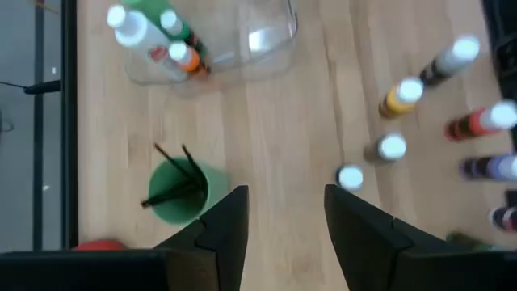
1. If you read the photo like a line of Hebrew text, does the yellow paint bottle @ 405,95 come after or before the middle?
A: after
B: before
B
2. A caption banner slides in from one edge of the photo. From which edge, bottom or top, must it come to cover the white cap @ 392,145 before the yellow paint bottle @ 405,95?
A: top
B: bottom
B
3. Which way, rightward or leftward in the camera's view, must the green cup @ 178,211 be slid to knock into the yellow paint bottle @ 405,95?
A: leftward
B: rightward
B
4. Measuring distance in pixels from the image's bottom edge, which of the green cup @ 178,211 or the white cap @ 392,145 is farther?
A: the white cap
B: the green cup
A
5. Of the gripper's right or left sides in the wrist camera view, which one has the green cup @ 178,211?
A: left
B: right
A
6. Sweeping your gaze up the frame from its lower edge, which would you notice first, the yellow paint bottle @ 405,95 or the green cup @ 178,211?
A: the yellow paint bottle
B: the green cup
B
